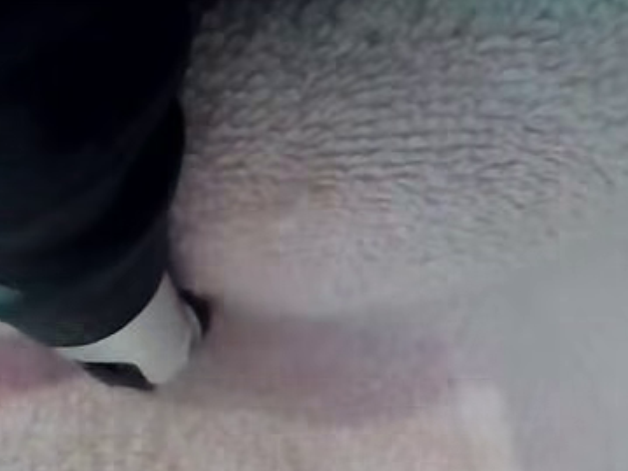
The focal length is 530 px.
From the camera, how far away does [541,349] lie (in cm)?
15.9

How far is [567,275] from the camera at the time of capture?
0.145m

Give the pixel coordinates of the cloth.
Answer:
(450, 168)

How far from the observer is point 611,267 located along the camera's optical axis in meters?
0.144

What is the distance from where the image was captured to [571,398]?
0.162 meters

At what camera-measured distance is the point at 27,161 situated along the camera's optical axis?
48 mm

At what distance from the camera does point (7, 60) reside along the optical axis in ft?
0.135

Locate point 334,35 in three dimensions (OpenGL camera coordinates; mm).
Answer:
(3, 26, -73)

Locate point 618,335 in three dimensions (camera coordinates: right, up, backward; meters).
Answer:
(0.078, -0.026, -0.155)

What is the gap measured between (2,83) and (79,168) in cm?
1.3

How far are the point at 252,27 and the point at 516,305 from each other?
0.113 m

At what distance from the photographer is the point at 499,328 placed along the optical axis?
158mm

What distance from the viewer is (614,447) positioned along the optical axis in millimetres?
167
